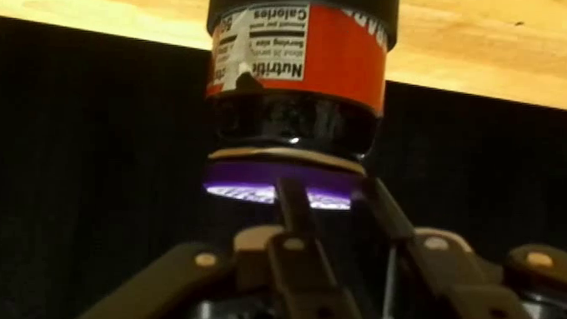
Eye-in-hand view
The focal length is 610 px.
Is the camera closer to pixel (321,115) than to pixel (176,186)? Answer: Yep.
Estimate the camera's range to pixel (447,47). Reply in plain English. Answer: Depth: 17.8 inches.
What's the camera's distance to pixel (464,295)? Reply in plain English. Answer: It's 4.2 inches away.
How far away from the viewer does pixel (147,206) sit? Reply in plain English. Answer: 27.0 inches or so.
